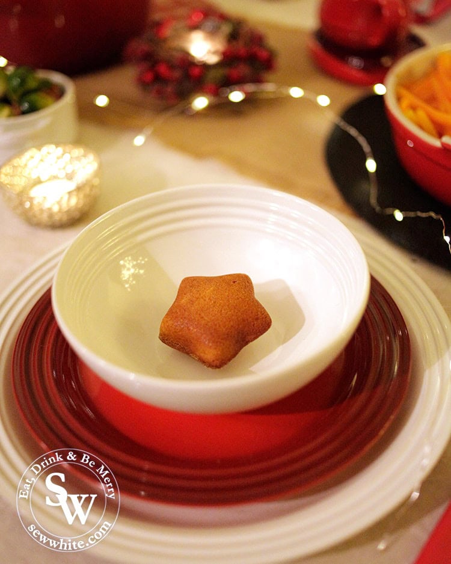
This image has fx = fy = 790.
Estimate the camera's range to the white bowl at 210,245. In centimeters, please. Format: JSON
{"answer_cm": 48.9}
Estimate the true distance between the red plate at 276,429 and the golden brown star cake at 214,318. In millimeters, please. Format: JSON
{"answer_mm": 70}
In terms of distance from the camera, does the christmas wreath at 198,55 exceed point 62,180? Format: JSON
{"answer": true}
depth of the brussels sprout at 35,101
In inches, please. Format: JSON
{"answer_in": 23.7}
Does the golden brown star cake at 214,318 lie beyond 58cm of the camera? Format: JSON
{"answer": false}
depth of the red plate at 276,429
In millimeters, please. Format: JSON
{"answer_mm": 406}
